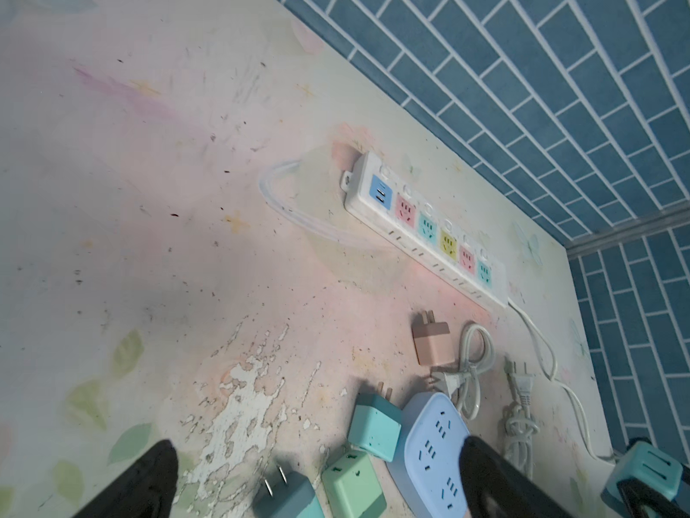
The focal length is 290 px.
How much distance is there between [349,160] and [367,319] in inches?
7.92

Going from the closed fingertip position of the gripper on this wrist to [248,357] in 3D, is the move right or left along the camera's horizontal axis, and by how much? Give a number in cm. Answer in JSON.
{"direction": "left", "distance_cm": 7.3}

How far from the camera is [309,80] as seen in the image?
40.2 centimetres

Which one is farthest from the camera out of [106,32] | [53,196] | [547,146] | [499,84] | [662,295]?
[662,295]

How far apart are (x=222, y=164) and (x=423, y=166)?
35.0 cm

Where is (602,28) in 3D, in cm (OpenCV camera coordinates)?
(34.7, -29.3, 45.4)

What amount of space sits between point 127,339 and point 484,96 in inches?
23.99

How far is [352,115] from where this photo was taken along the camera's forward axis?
435mm

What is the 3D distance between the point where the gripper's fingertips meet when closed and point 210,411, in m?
0.153

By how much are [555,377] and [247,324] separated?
587 millimetres

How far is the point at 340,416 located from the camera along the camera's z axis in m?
0.267

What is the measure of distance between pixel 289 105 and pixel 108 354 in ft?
1.023

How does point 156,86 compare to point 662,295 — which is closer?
point 156,86

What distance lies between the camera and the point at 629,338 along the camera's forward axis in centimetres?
71.7

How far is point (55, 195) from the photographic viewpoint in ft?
0.622

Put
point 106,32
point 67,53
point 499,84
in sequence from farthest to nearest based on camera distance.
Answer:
point 499,84
point 106,32
point 67,53

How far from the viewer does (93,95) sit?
22.8 centimetres

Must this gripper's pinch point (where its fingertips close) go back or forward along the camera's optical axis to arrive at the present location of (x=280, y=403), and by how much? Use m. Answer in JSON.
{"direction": "forward", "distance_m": 0.145}

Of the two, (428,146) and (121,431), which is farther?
(428,146)

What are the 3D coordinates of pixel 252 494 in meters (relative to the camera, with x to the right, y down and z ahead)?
(-0.070, 0.165, 0.202)

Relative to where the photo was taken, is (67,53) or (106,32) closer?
(67,53)

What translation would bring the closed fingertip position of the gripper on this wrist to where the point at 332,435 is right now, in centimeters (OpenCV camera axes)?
(-0.3, 9.5, 16.4)

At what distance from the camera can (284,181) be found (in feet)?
1.044

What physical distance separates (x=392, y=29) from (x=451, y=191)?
10.00 inches

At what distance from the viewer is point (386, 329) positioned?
13.36 inches

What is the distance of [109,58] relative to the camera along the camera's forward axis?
0.246m

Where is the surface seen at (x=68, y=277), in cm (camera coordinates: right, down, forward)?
(-18.7, 1.1, 17.8)
